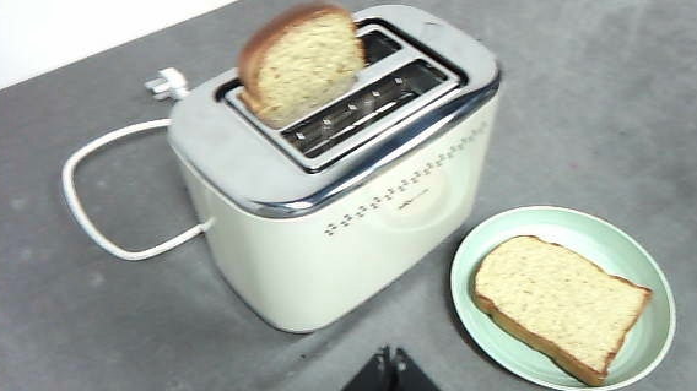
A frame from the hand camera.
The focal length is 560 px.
**Question:** I'm curious how wide the bread at column 544, row 293 is. (Unit: inches) Leave out the unit.
**Answer:** 5.5

**Question:** Estimate the plate at column 590, row 235's real width, not how big it looks in the image. (Unit: inches) Leave out the unit.
**Answer:** 7.9

**Question:** Estimate the camera's range to the toaster at column 320, row 207. (Unit: inches) Leave out the unit.
**Answer:** 14.3

**Question:** Need depth of the plate at column 590, row 235 from the camera. (Unit: inches) Leave out the unit.
**Answer:** 22.3

